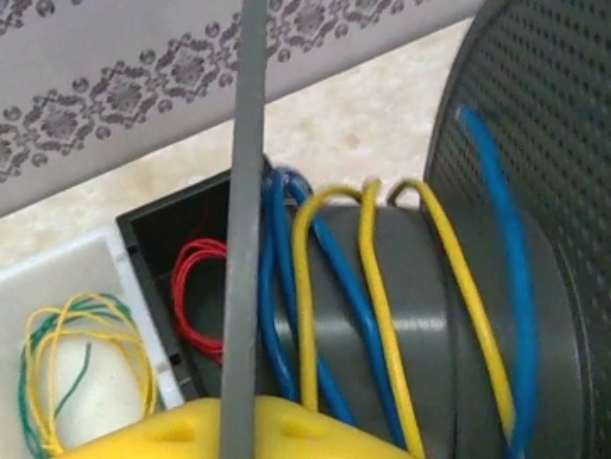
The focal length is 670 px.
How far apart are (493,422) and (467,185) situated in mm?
71

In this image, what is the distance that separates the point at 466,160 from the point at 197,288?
0.360 metres

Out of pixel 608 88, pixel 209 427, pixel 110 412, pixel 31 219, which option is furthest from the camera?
pixel 31 219

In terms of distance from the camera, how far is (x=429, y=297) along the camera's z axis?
142 millimetres

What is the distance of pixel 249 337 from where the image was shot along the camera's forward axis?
0.245ft

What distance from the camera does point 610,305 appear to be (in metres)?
0.123

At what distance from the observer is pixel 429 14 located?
655 mm

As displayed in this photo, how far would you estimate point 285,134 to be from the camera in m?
0.605

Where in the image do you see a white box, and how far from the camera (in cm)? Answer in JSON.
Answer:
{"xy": [4, 320], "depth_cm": 46.2}

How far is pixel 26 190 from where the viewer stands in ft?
1.891

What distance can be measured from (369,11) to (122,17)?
236mm

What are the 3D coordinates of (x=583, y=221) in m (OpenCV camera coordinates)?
(0.052, -0.002, 0.133)

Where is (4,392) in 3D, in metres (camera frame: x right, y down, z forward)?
(-0.201, 0.109, 0.430)

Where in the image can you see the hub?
(444, 287)

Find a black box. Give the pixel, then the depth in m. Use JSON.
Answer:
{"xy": [143, 232], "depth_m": 0.476}

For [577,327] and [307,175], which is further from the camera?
[307,175]

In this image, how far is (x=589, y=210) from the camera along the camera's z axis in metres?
0.131

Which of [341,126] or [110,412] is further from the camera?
[341,126]

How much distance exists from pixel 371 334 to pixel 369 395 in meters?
0.012

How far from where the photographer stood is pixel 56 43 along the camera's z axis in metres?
0.489
